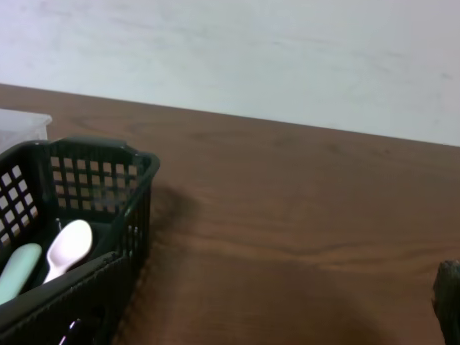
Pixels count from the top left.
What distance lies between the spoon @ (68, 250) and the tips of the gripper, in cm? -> Approx. 27.0 cm.
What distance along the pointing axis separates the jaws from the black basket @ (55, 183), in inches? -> Approx. 7.8 in.
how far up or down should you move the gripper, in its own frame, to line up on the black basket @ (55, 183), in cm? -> Down: 7.4 cm.
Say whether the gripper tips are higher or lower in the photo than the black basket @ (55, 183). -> Lower.
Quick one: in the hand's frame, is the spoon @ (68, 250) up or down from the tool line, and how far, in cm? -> Down: 11.7 cm.
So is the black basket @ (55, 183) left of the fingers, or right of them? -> Left.
